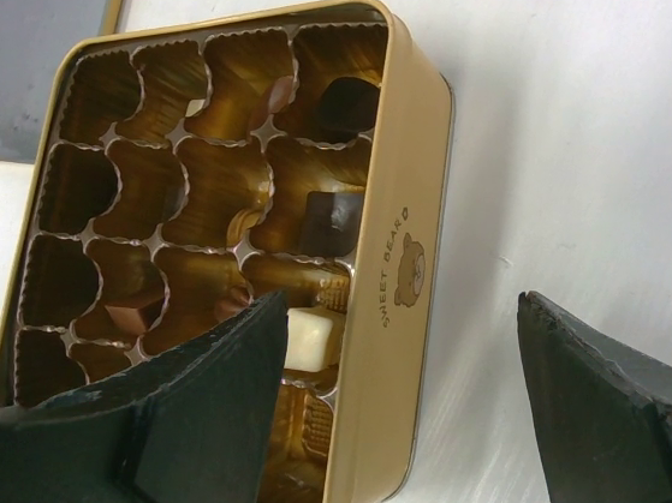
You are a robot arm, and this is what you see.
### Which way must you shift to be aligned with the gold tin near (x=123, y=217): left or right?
Left

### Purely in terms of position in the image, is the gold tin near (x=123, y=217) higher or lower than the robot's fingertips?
Higher

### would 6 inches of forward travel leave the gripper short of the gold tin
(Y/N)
N

